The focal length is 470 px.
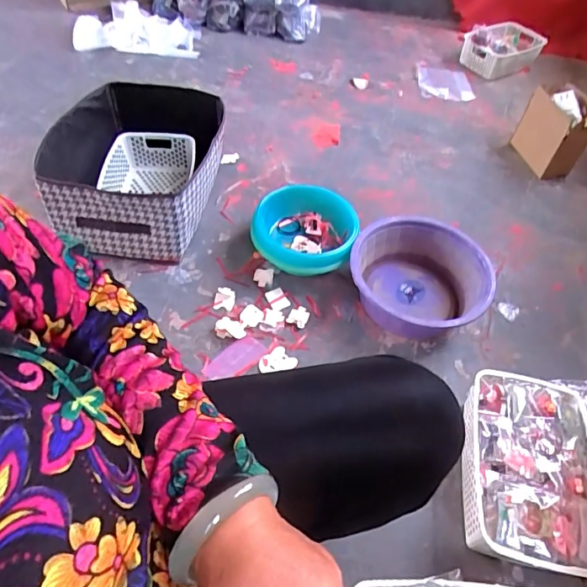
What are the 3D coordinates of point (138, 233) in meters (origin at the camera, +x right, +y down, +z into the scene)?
(-0.340, -0.132, 1.024)

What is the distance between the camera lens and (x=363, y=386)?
412 mm

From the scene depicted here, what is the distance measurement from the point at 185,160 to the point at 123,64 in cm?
79.7

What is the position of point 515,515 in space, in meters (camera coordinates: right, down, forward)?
(0.325, 0.325, 0.685)

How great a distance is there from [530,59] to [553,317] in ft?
3.428

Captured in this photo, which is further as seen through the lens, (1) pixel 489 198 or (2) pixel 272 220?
(1) pixel 489 198

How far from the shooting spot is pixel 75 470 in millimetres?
209

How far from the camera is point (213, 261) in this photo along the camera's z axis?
106.2 centimetres

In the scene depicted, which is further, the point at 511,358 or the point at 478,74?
the point at 478,74

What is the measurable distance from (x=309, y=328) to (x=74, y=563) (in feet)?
2.603

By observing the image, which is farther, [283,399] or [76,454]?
[283,399]

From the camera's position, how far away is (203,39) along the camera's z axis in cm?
202.0

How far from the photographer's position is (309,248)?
3.498 ft

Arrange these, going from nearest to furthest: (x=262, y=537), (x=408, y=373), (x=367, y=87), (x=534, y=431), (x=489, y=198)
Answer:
1. (x=262, y=537)
2. (x=408, y=373)
3. (x=534, y=431)
4. (x=489, y=198)
5. (x=367, y=87)

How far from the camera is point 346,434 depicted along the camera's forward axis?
0.409m

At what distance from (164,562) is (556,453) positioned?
0.682 metres

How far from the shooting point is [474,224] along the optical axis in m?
1.256

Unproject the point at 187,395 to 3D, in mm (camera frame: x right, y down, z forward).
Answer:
(-70, 67, 308)

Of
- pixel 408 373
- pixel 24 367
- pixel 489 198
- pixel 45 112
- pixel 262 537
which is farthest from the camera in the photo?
pixel 45 112

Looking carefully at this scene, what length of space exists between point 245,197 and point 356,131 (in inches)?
20.32

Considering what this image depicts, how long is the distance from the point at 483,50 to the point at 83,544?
1813mm

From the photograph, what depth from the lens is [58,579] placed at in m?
0.185

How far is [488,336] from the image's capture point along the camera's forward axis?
0.984m
